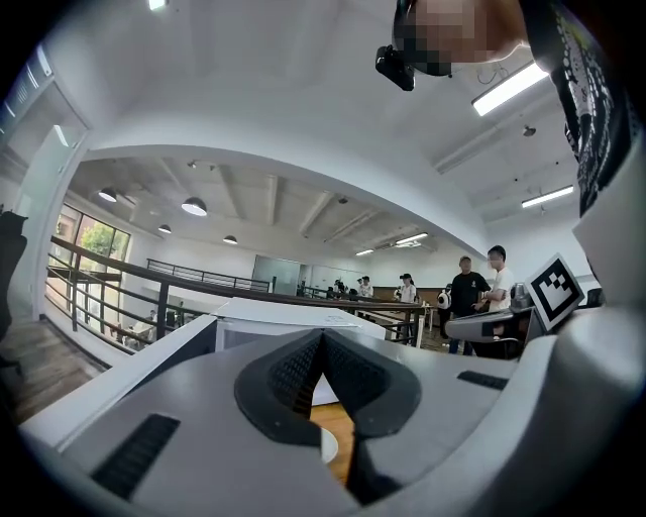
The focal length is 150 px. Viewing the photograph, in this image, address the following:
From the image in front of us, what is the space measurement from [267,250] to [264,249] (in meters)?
0.108

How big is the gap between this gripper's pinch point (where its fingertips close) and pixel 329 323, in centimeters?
28.8

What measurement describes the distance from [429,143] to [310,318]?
3.172 m

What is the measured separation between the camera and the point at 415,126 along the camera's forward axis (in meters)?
1.708

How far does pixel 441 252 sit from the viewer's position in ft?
13.527

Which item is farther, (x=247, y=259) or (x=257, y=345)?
(x=247, y=259)

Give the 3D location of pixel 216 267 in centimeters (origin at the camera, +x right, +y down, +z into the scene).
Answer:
(-342.9, 35.1, 436.8)

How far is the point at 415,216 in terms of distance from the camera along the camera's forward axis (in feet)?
5.925

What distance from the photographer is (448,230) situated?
2051 millimetres

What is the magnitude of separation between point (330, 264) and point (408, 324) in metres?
3.756

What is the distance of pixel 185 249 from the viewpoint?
12.984 ft

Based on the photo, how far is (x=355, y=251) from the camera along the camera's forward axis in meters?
5.281

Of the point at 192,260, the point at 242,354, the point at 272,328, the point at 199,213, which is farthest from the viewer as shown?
the point at 192,260

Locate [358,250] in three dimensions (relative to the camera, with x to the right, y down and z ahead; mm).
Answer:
(1294, -191, 5293)

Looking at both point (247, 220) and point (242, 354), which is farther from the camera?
point (247, 220)

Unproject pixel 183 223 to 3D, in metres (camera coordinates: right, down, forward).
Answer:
(-4.587, -1.080, 3.945)

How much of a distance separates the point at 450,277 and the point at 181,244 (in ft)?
27.545

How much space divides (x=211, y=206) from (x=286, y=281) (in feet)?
11.884

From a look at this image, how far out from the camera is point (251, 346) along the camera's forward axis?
73mm

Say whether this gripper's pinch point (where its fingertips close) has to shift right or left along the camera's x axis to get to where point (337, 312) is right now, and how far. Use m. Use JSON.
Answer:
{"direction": "right", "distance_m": 0.049}

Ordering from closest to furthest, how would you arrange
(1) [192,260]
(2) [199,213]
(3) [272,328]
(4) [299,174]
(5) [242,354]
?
1. (5) [242,354]
2. (3) [272,328]
3. (4) [299,174]
4. (2) [199,213]
5. (1) [192,260]

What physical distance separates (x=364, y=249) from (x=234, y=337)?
17.436ft

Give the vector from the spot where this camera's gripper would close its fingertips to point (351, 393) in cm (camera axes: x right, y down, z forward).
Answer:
(0.9, 2.6, -4.0)

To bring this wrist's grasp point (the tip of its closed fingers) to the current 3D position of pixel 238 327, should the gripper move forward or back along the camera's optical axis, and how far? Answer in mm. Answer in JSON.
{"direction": "forward", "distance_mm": 168}

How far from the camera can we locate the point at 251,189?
3.727 meters

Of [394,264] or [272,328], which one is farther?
[394,264]

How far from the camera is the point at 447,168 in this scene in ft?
6.785
